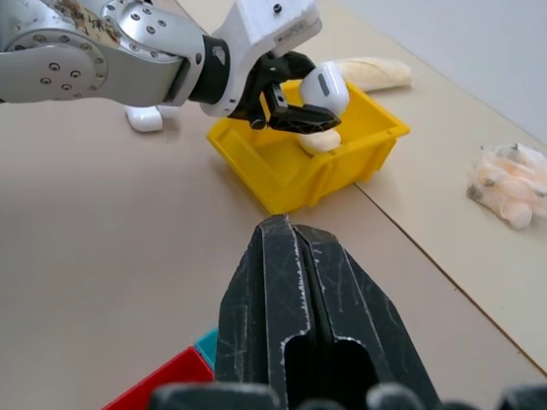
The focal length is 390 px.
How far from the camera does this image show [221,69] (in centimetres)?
28.7

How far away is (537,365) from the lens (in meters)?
0.335

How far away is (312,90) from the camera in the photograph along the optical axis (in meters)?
0.357

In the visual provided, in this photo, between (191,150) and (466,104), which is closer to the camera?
(191,150)

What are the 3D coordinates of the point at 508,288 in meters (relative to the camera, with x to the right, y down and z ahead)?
(0.233, 0.083, 0.390)

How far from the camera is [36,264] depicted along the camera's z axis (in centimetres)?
28.4

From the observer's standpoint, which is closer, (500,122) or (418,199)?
(418,199)

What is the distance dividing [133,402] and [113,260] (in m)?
0.117

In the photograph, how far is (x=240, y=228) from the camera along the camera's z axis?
0.359 meters

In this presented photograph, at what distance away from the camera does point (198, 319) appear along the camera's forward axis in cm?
28.6

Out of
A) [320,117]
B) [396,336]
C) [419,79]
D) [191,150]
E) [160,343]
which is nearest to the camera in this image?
[396,336]

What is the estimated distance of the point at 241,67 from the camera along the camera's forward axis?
0.933ft

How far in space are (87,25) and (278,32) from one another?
0.121 meters

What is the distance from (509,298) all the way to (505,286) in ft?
0.047

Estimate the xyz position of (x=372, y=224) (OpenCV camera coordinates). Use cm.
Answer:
(10.2, 2.0, 40.7)

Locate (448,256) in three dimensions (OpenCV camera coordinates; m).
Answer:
(0.179, 0.053, 0.402)

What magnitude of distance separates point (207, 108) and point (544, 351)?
0.361 m

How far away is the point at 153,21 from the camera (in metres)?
0.252

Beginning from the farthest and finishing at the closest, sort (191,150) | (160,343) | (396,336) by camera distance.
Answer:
1. (191,150)
2. (160,343)
3. (396,336)

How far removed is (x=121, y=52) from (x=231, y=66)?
82 mm

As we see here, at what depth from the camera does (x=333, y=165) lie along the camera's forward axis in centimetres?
35.7

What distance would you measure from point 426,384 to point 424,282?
337 millimetres

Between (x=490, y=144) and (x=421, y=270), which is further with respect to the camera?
(x=490, y=144)
